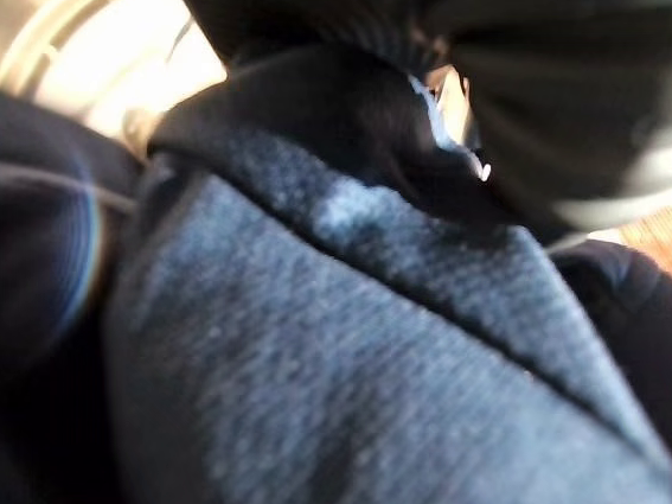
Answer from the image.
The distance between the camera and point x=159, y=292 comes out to 6.3 cm.
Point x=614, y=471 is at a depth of 6.1 cm.
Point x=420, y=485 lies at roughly 5.6 cm from the camera.
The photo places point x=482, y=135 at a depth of 6.5 cm.
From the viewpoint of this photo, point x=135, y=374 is 6.2 cm away.
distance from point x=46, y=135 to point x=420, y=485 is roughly 11.9 cm
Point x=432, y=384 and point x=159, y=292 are 4.9 cm apart.
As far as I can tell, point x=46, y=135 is 10.3 cm from the camera.
